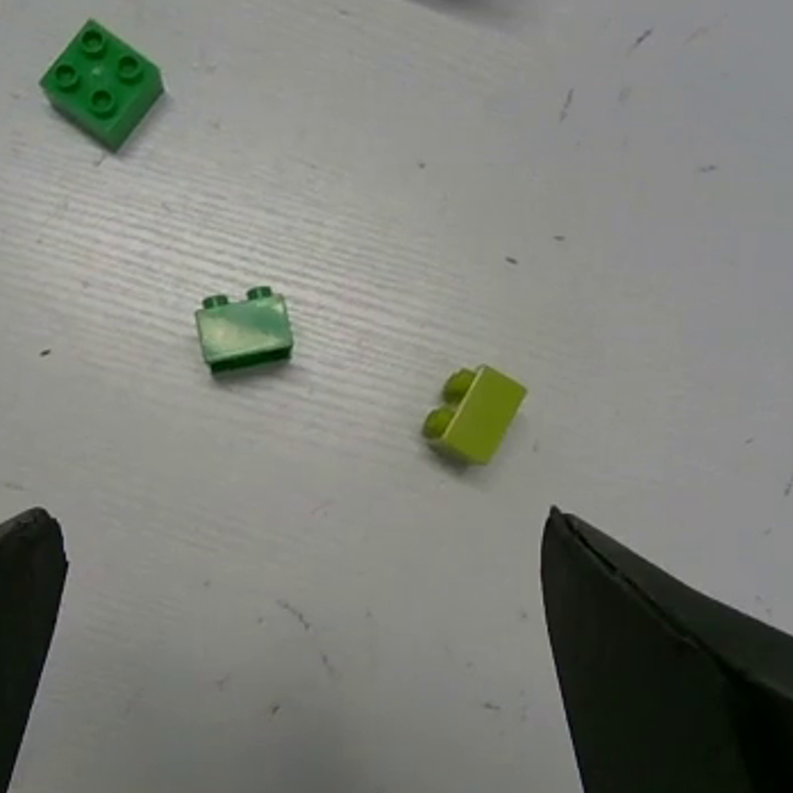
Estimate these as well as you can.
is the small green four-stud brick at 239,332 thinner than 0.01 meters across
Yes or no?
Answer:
No.
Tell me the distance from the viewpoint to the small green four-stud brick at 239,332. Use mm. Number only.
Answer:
312
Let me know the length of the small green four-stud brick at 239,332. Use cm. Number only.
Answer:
3.2
